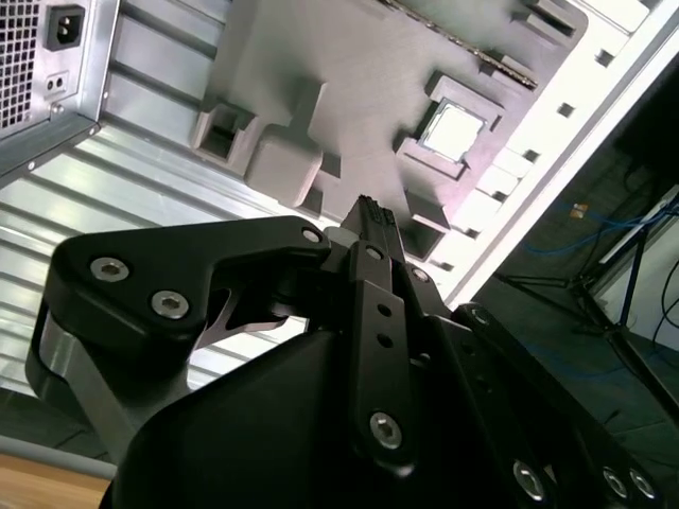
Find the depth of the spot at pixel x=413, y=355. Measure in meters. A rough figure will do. 0.11
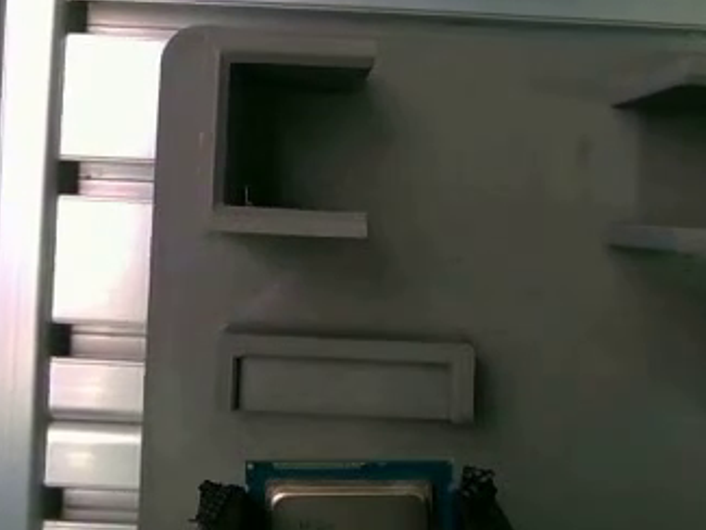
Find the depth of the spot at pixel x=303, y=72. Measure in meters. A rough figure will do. 0.18
